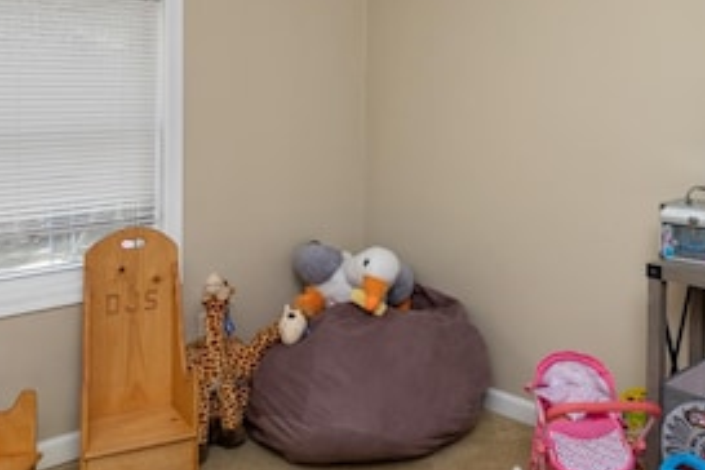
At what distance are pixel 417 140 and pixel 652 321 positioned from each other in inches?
62.6

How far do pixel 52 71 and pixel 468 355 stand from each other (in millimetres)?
1934

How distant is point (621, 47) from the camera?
8.84ft

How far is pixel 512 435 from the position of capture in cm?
315

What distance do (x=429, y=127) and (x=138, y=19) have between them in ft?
4.27

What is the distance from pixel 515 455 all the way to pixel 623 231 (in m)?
0.96

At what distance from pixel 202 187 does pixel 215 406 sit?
89cm

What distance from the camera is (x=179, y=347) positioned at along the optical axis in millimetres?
3108

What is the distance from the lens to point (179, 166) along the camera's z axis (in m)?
3.32

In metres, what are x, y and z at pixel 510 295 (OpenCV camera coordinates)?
(0.69, 0.26, 3.28)

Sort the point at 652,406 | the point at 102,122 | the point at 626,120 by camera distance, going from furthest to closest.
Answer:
the point at 102,122, the point at 626,120, the point at 652,406

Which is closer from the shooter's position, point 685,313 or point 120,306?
point 685,313

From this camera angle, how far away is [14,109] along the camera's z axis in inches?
120

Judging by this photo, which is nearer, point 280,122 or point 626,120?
point 626,120

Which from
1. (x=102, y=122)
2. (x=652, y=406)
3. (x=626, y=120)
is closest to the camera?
(x=652, y=406)

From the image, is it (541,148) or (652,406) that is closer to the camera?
(652,406)

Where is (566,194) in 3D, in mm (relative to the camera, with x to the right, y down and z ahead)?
(864, -160, 2972)

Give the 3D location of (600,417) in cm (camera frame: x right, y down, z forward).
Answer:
(78, 57, 237)

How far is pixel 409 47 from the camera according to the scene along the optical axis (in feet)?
11.7

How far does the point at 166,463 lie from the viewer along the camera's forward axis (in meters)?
2.90

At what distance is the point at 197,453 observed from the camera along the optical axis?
2.97m

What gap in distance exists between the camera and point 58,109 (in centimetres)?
313

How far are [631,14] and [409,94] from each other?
123 centimetres
